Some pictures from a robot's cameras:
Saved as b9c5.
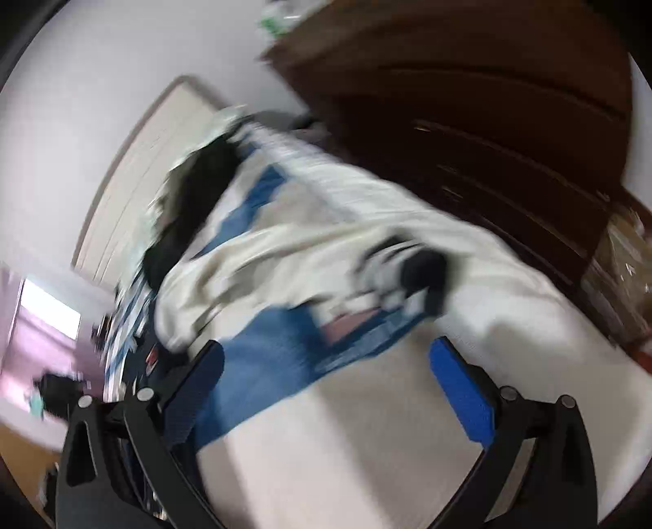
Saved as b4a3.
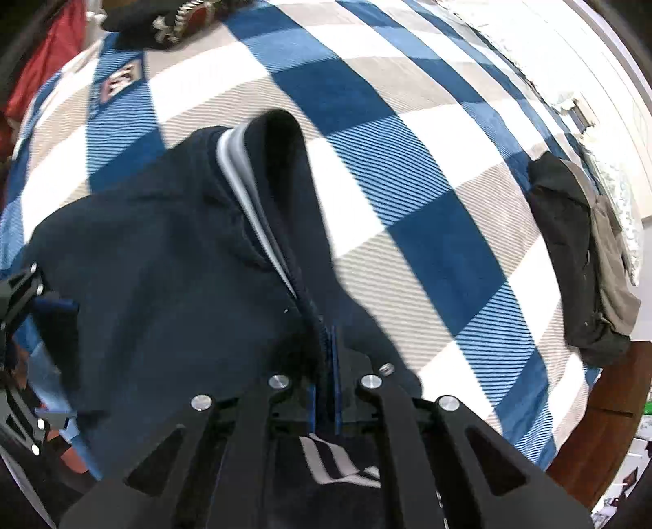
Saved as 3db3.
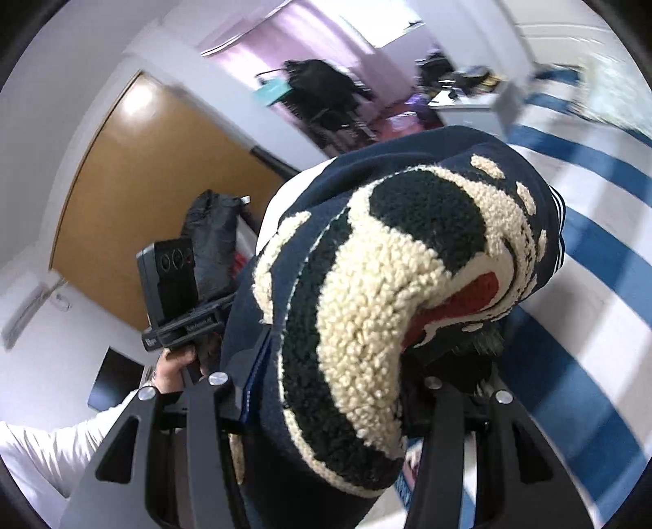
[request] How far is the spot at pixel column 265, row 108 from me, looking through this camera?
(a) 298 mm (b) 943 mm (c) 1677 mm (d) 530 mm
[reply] (c) 1677 mm
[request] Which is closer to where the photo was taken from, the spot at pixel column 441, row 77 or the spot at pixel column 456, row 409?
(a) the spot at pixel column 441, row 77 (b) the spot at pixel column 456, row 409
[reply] (b) the spot at pixel column 456, row 409
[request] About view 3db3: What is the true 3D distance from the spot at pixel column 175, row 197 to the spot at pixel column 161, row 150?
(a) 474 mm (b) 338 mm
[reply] (b) 338 mm
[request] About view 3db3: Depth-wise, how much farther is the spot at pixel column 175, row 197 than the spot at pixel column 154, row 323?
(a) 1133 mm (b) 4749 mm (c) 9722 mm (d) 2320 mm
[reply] (a) 1133 mm
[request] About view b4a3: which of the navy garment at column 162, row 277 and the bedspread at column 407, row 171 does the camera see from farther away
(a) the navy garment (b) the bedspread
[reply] (b) the bedspread
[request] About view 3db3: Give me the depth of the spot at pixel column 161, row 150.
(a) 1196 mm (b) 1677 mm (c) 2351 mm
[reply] (a) 1196 mm
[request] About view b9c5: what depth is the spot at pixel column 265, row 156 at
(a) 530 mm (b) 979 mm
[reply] (a) 530 mm
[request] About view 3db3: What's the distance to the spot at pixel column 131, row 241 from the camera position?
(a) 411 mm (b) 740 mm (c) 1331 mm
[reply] (c) 1331 mm
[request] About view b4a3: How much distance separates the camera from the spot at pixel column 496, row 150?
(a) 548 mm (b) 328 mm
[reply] (b) 328 mm
